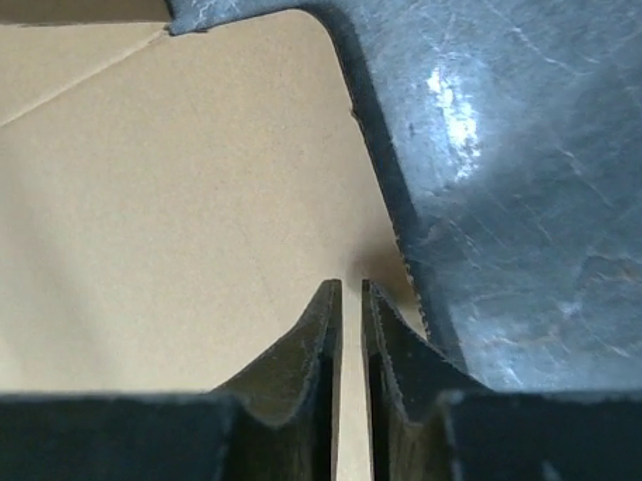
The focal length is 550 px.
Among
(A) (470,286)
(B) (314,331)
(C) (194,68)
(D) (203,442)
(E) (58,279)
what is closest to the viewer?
(D) (203,442)

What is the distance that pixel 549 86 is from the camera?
0.370 feet

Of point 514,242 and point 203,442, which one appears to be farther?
point 514,242

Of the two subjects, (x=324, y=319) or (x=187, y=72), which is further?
(x=187, y=72)

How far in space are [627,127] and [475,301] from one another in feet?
0.189

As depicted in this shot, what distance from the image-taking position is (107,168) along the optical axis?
205 mm

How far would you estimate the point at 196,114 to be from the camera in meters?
0.171

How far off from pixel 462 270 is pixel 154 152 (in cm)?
11.0

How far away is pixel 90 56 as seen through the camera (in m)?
0.187

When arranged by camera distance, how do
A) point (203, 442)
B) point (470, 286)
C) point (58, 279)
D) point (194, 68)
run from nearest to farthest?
1. point (203, 442)
2. point (470, 286)
3. point (194, 68)
4. point (58, 279)

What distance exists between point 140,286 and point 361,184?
0.116 meters

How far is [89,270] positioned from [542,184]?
190 millimetres

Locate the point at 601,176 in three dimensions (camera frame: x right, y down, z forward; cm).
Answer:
(6.1, -1.4, 11.4)

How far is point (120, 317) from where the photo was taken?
24.0 centimetres

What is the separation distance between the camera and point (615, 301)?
0.403 ft

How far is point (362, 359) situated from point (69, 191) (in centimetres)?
13.6

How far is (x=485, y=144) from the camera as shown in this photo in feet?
0.412

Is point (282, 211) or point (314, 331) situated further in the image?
point (282, 211)

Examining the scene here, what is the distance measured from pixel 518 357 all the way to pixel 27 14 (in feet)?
0.478

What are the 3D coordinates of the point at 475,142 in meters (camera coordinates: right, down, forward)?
(0.036, -0.023, 0.127)

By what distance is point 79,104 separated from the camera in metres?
0.200

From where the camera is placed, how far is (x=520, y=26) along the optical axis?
0.112 metres

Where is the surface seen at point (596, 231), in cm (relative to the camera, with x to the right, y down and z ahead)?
(6.2, -0.2, 11.9)
